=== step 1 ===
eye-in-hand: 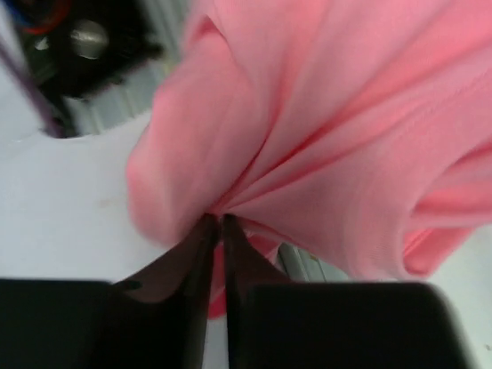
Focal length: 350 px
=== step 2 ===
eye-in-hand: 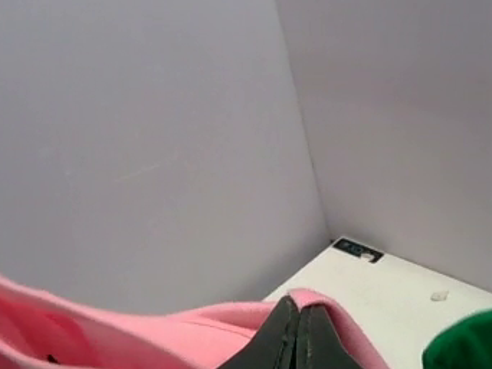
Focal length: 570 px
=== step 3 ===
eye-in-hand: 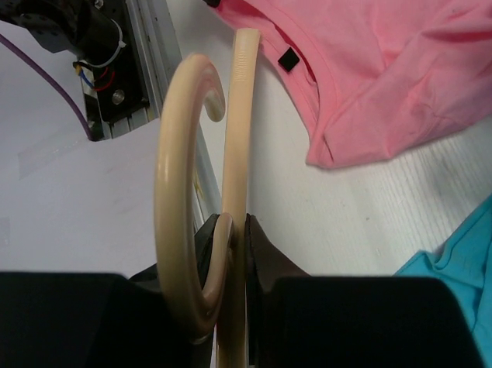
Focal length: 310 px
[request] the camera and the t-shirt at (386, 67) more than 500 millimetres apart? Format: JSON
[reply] {"estimate": false}
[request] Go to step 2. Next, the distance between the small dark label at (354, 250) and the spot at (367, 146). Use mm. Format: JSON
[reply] {"estimate_mm": 226}
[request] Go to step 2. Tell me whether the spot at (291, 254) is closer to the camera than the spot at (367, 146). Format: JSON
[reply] {"estimate": false}
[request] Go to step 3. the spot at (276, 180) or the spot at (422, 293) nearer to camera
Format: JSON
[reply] {"estimate": "spot at (422, 293)"}
